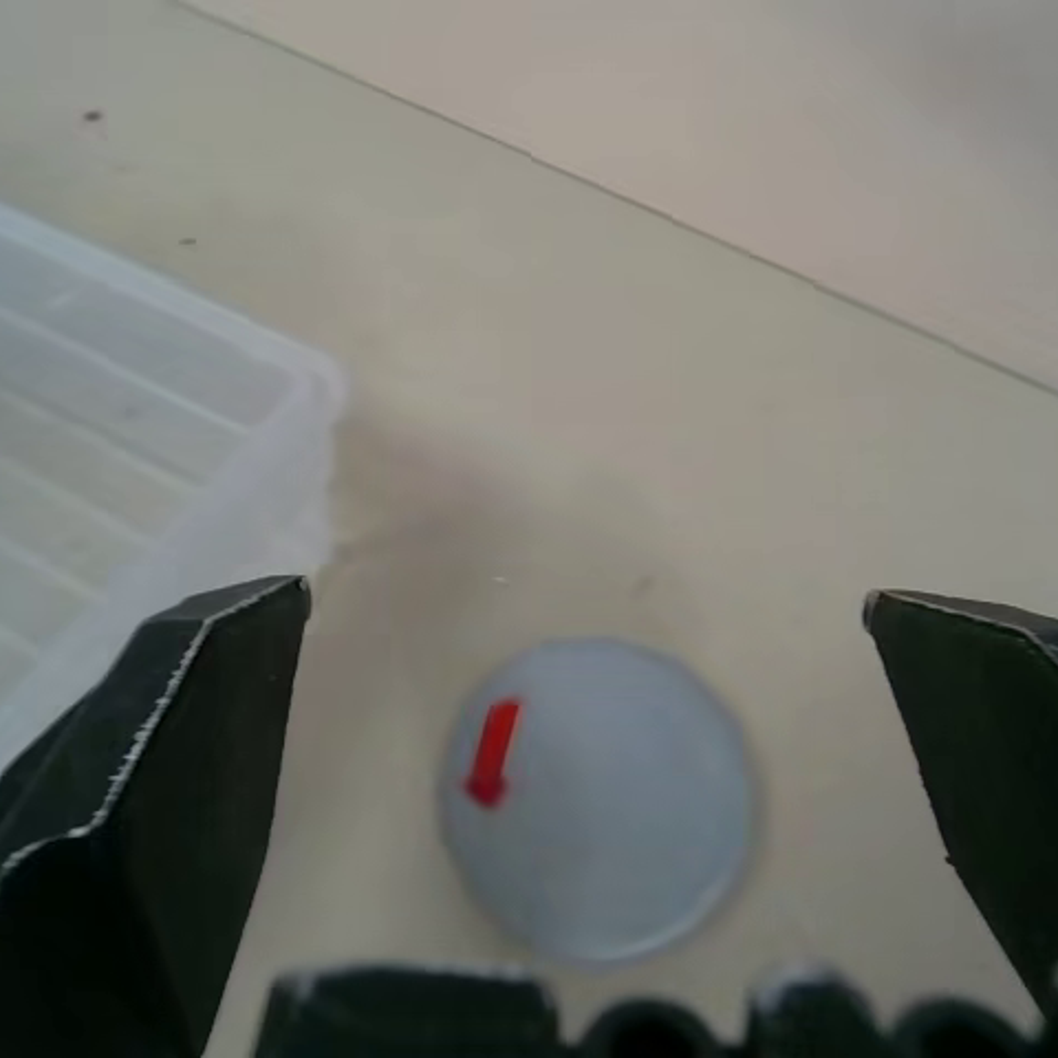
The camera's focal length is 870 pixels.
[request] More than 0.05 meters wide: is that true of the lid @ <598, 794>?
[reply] Yes
